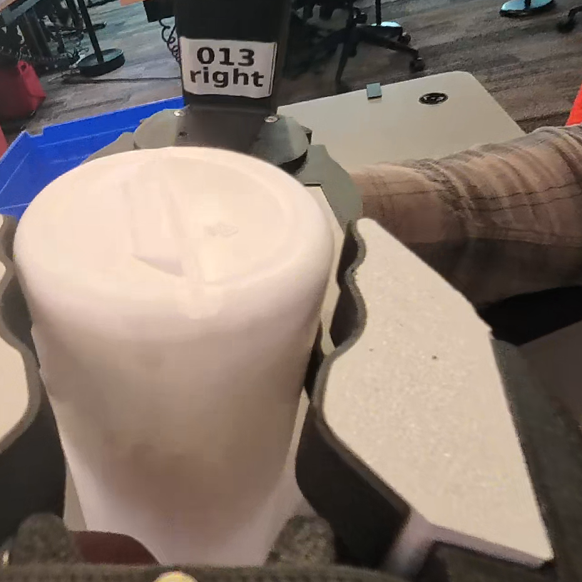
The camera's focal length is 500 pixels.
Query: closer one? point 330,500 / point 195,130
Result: point 330,500
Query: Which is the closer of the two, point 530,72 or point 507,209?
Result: point 507,209
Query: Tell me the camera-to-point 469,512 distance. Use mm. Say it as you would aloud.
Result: seventy millimetres
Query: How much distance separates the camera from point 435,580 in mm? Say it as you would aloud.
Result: sixty-five millimetres
